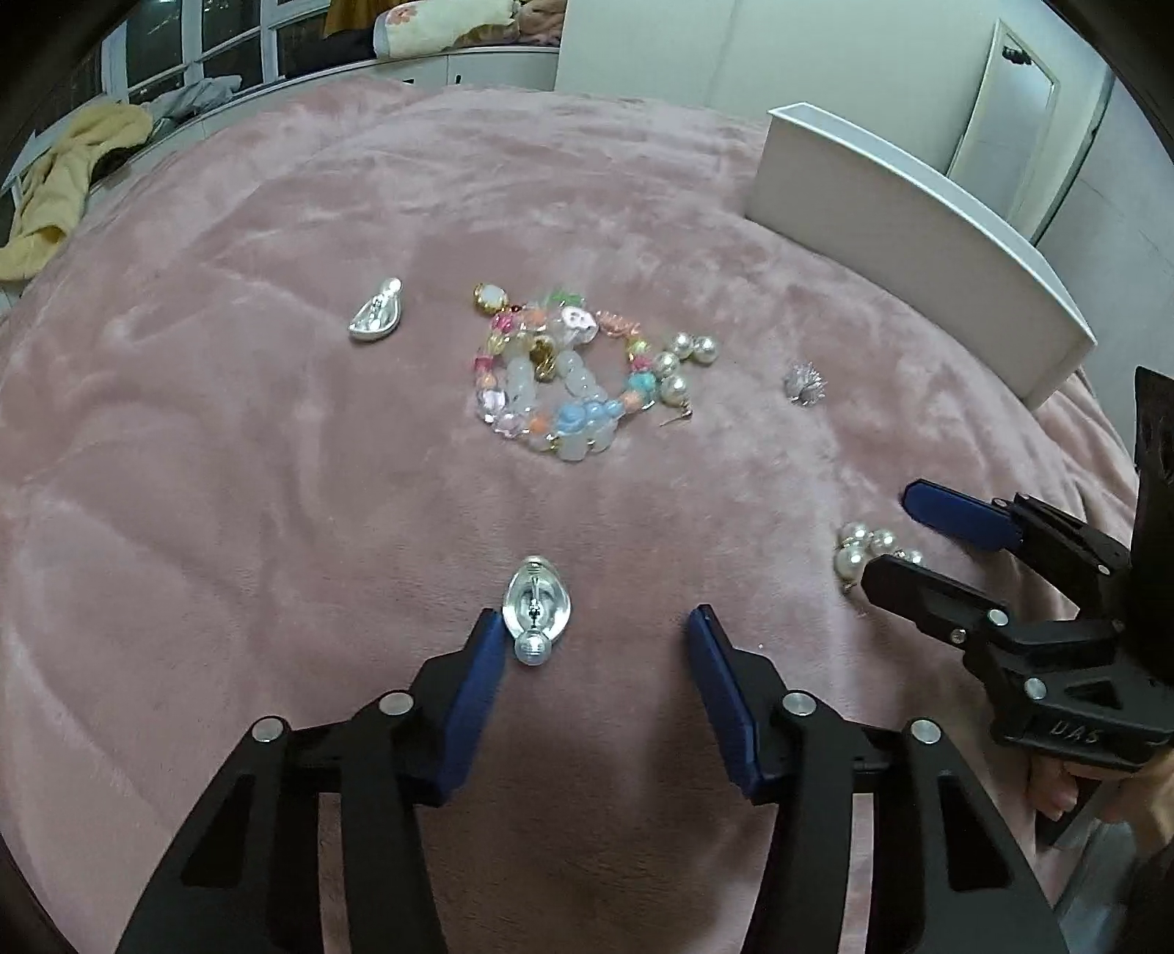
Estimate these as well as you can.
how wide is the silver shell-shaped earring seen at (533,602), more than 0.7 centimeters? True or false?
true
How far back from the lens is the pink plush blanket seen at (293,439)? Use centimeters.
around 12.5 centimeters
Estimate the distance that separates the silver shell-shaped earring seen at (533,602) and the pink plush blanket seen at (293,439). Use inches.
around 3.8 inches
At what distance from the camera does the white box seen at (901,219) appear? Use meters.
around 0.203 meters
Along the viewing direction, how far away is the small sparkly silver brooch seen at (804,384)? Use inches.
around 7.2 inches
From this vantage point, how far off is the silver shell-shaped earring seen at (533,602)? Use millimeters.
around 114 millimeters
